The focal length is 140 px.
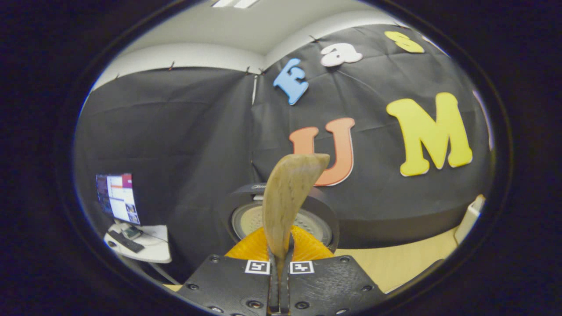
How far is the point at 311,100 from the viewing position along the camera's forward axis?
672mm

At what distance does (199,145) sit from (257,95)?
61.6 centimetres

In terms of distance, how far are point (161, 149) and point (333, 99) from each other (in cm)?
116.5

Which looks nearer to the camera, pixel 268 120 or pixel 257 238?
pixel 257 238

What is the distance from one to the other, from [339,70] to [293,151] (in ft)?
1.825

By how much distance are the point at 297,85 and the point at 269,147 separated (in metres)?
0.466

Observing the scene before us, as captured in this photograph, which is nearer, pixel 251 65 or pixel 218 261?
pixel 218 261

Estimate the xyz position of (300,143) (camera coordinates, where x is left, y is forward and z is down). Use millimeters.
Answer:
(-110, 708, -156)

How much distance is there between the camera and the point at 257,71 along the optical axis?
954mm

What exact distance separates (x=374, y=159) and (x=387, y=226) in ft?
1.004

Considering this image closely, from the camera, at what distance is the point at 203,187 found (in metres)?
0.805

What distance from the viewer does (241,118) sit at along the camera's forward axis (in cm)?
96.4

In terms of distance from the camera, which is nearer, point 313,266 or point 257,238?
point 313,266

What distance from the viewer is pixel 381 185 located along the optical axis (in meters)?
0.438

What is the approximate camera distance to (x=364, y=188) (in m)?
0.485

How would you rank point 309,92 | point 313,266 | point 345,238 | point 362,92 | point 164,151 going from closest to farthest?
point 313,266 → point 362,92 → point 345,238 → point 309,92 → point 164,151

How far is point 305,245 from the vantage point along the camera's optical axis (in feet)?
0.324

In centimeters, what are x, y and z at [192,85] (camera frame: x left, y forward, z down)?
(70.3, 81.9, -78.9)

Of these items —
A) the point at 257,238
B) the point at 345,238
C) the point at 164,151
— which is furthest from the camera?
the point at 164,151

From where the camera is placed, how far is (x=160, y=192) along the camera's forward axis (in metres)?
0.750

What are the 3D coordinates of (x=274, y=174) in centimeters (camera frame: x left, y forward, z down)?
(0.3, 8.7, 0.3)

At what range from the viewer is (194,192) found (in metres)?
0.803

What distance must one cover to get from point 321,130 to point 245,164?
57.6cm
